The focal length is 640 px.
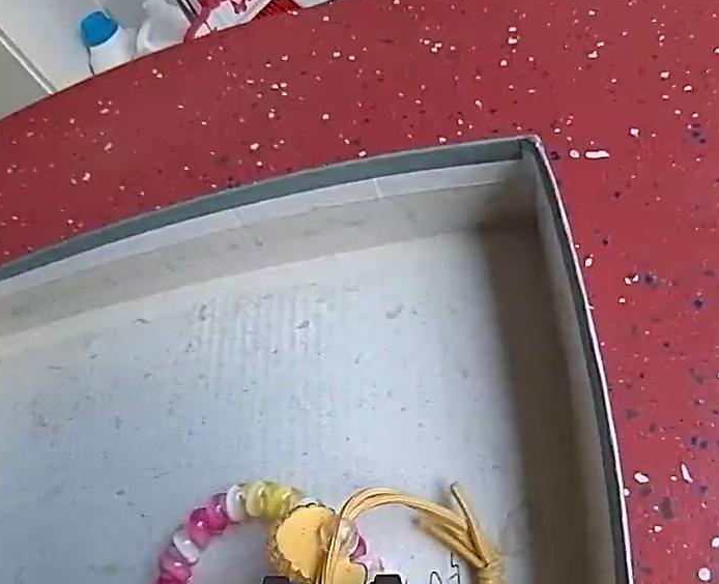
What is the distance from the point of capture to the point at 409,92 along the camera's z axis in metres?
0.224

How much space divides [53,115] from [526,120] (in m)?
0.233

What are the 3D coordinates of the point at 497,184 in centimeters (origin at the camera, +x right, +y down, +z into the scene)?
(3.6, -2.9, 16.6)

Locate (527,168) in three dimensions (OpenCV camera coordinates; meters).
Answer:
(0.043, -0.033, 0.159)

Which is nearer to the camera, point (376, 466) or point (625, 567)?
point (625, 567)

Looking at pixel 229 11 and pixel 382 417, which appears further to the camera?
pixel 229 11

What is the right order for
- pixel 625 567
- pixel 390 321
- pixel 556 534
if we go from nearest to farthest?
1. pixel 625 567
2. pixel 556 534
3. pixel 390 321

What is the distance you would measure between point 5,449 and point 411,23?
0.224m

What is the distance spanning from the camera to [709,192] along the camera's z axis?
173mm

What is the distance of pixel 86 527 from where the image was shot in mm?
167

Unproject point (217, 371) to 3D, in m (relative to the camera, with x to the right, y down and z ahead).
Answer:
(-0.041, 0.022, 0.182)

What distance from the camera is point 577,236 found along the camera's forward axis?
177 millimetres

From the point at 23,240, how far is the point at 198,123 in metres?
0.091

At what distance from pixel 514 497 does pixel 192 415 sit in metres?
0.093

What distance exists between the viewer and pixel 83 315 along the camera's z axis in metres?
0.210

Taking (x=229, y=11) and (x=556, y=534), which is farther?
(x=229, y=11)

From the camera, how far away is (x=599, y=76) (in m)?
0.206

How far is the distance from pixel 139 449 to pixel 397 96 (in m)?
0.149

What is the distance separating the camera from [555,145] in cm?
19.5

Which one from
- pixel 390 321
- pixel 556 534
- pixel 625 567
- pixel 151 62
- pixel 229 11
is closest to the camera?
pixel 625 567

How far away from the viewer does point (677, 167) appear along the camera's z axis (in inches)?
7.09

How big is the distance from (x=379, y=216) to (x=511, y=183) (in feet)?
0.124

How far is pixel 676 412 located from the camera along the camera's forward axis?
145 mm
